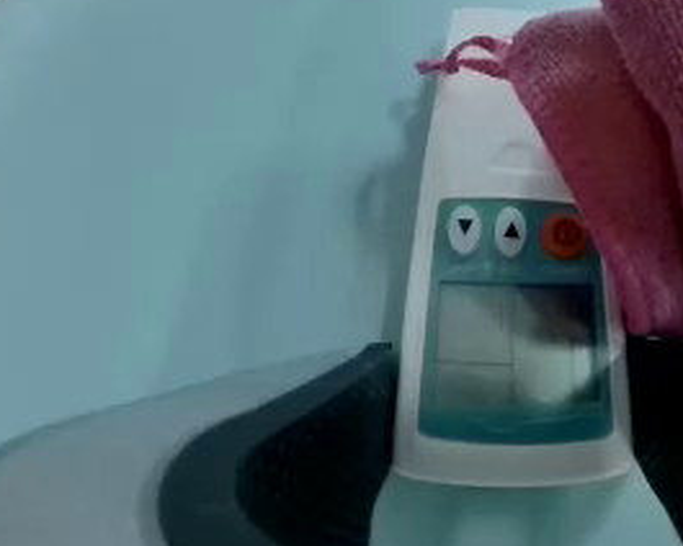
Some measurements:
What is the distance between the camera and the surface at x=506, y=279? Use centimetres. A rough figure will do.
I'd say 9 cm.

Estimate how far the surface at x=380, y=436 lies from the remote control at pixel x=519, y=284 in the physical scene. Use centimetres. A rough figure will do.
About 4 cm.

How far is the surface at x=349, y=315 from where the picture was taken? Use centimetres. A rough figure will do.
It's roughly 12 cm from the lens.

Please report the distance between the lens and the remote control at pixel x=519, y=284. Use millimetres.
Its depth is about 85 mm.

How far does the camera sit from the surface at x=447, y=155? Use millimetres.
Somewhere near 100 mm.

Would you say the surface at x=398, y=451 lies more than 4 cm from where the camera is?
yes

